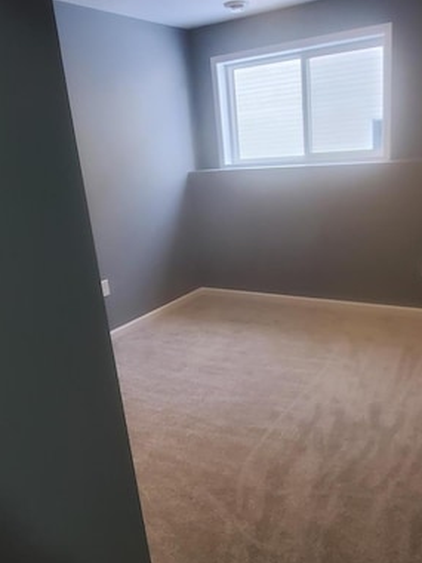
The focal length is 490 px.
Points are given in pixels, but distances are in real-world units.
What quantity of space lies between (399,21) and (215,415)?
3067mm

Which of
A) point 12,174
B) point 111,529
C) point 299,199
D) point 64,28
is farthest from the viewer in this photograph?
point 299,199

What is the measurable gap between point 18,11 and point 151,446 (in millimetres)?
1918

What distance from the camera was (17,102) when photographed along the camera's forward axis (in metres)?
1.10

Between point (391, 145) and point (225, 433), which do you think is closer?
point (225, 433)

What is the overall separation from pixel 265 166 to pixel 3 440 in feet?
12.2

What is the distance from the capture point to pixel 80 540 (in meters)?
1.29

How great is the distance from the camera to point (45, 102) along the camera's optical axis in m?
1.15

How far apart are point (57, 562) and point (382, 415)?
5.84ft

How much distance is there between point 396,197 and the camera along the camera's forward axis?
12.1ft

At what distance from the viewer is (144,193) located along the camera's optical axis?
4.18 metres

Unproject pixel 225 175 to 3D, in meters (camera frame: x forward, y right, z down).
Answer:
(4.42, 0.15, -0.93)

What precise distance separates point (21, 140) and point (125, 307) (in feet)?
9.86

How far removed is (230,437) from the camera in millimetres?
2419

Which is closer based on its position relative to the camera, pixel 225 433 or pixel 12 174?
pixel 12 174

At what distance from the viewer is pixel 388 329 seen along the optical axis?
3.56 m

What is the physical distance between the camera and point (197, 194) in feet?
15.1

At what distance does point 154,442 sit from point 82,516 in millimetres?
1164

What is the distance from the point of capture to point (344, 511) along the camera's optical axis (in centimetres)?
185

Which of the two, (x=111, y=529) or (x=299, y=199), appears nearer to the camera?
(x=111, y=529)

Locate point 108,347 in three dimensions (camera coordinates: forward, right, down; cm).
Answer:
(137, -28, 19)

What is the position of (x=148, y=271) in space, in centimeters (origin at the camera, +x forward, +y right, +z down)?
(427, -52, -7)

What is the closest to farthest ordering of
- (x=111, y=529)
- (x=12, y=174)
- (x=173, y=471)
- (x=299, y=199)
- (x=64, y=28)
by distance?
(x=12, y=174), (x=111, y=529), (x=173, y=471), (x=64, y=28), (x=299, y=199)
